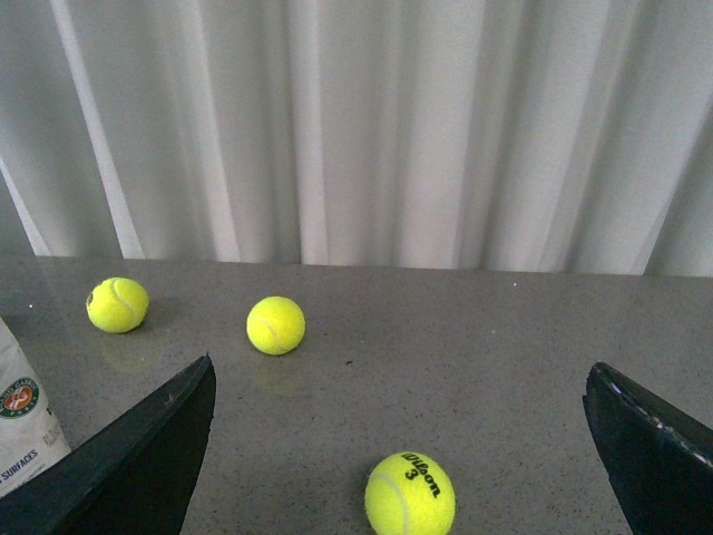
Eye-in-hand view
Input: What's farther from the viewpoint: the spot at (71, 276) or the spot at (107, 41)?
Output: the spot at (71, 276)
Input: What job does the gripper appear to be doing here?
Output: Probably picking up tennis balls.
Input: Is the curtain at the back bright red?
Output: No, it's pale grey.
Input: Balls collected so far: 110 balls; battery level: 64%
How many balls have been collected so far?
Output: So far, 110 balls have been collected.
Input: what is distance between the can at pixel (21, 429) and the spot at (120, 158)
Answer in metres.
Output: 0.424 metres
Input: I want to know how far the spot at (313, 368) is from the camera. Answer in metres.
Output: 0.504 metres
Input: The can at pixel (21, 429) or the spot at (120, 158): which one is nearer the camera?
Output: the can at pixel (21, 429)
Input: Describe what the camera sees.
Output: Three yellow-green tennis balls are spread out on a dark grey surface, with a pale grey curtain hanging behind it. Part of a whitish bag or package with a round logo shows at the left edge. Two dark gripper fingers reach in from the lower left and lower right.
